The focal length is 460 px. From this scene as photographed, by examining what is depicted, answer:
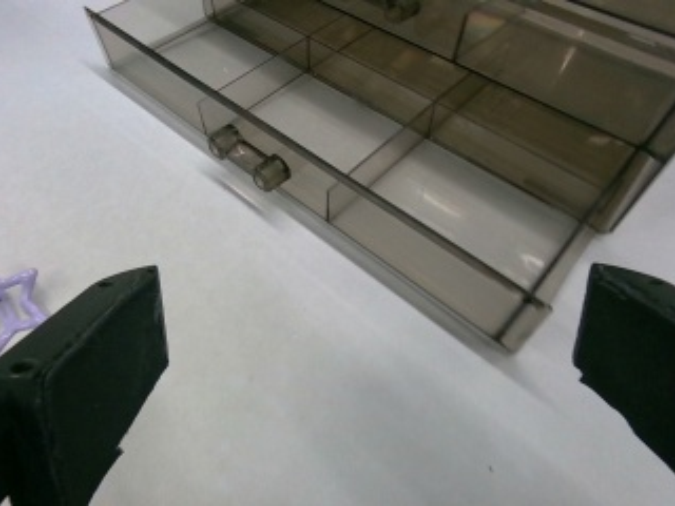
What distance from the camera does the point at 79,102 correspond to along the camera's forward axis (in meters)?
0.211

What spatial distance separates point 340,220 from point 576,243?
0.090 meters

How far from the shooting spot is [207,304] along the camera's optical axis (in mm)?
151

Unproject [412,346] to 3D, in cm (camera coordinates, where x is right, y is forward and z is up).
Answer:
(2.4, 14.6, -3.0)

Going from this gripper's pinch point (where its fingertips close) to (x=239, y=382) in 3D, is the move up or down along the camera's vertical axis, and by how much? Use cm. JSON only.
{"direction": "down", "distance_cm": 3.2}

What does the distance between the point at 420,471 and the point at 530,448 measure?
3.2cm

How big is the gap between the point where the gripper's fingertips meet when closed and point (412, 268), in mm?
46

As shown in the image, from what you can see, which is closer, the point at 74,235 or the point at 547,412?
the point at 547,412

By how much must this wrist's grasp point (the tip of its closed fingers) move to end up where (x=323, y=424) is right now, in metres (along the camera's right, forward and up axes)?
(-0.011, 0.017, -0.042)

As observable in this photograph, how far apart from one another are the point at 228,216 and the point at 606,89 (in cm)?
13.5

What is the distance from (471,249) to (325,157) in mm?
72

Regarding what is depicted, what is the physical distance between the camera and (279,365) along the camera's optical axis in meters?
0.140

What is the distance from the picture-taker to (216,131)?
0.174 metres

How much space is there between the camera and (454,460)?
126mm

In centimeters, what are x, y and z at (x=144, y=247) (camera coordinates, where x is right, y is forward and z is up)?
(-6.9, 16.3, 0.2)

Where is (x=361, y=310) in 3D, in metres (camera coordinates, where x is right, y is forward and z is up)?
(0.008, 0.153, -0.019)

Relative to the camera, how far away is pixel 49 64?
9.00 inches

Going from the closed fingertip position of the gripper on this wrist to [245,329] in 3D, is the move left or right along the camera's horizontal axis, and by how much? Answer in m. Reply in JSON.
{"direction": "left", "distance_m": 0.036}

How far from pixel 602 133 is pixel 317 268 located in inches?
4.19

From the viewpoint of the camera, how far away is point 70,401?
6.1cm

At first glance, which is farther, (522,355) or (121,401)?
(522,355)

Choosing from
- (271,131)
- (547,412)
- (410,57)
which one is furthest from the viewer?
(410,57)

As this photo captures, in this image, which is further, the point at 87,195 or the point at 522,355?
the point at 87,195

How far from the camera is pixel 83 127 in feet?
0.659

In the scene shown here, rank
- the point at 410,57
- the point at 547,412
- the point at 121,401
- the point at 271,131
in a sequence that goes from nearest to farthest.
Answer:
the point at 121,401 < the point at 547,412 < the point at 271,131 < the point at 410,57

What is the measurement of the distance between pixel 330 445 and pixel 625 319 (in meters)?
0.082

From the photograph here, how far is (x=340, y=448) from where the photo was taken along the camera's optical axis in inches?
4.98
